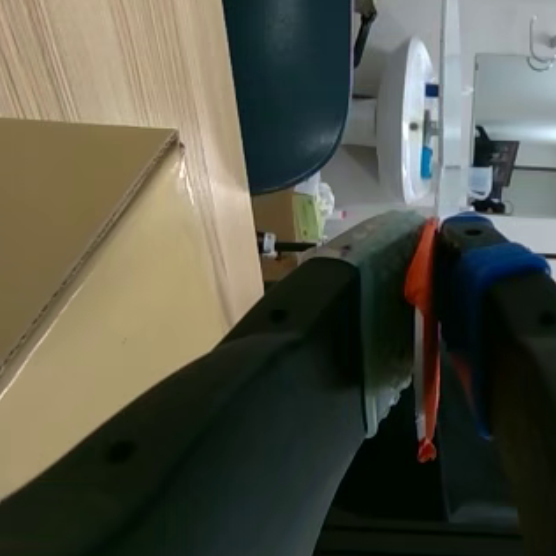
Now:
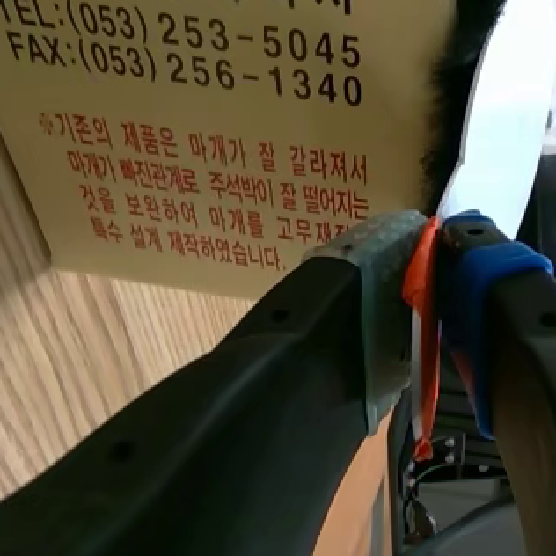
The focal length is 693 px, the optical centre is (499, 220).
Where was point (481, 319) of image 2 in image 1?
on the gripper
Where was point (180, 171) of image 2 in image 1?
out of view
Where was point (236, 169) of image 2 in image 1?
out of view
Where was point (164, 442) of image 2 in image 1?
on the gripper
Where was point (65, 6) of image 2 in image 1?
out of view
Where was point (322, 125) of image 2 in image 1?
out of view
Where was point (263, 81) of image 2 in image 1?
out of view
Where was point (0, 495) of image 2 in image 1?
out of view
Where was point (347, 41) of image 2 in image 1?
out of view
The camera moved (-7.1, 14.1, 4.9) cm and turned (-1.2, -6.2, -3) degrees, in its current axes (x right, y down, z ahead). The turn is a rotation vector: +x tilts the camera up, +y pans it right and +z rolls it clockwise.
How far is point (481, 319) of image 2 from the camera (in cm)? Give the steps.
Same point in image 1: it moves with the camera, so can't triangulate
Depth ~ 9.6 cm
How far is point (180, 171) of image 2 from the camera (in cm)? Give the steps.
Same point in image 1: out of view, so can't triangulate
Depth ~ 14.8 cm
